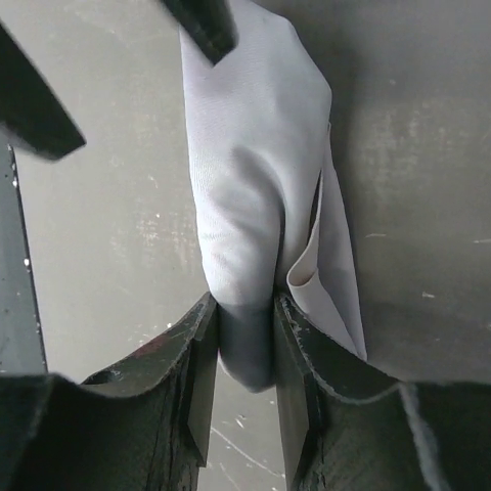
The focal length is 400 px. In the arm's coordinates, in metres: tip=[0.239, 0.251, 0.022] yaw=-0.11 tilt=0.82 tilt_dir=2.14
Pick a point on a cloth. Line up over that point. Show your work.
Cloth: at (273, 232)
Going straight down, the gripper lands at: (265, 293)
Gap right in the picture ≈ 0.015 m
Gap up in the picture ≈ 0.031 m
Picture right, in the arm's axes = (cos(yaw), sin(yaw)) = (cos(-0.11), sin(-0.11)) = (0.994, -0.110)
Picture up, in the arm's axes = (-sin(yaw), cos(yaw)) = (0.110, 0.994)
Move = gap right * picture right + gap up * picture up = 0.015 * (0.994, -0.110) + 0.031 * (0.110, 0.994) = (0.018, 0.029) m
Goal = tip + move = (0.239, 0.251) + (0.018, 0.029) = (0.257, 0.280) m
Length of the move = sqrt(0.018^2 + 0.029^2) = 0.034 m
Already lined up (within 0.02 m)? 0.034 >= 0.02, so no
